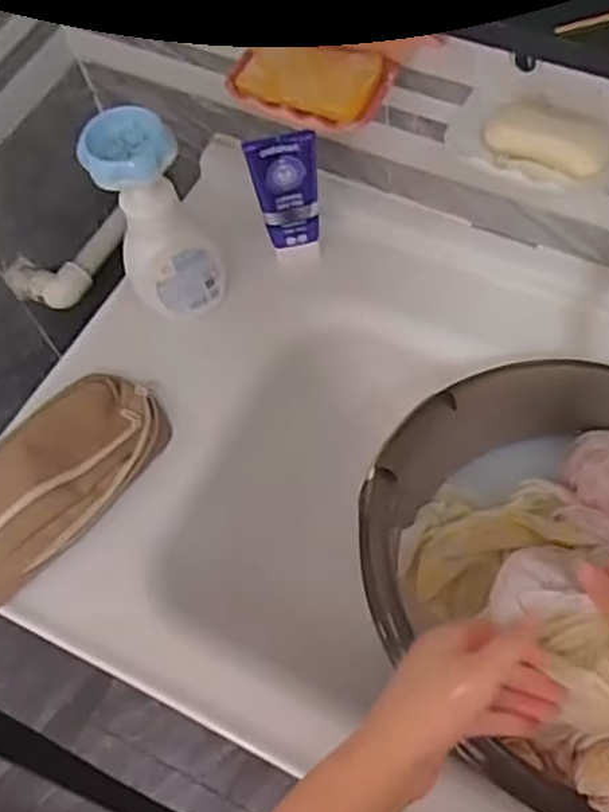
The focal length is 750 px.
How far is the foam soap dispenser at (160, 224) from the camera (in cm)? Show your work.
Edges: (109, 108), (196, 314)
True size ≈ 19.1 cm
Size in the image = √((196 − 109)² + (314 − 108)²) = 224 px
Distance = focal length × true size / size in the image = 750 × 19.1 / 224 = 64.0 cm
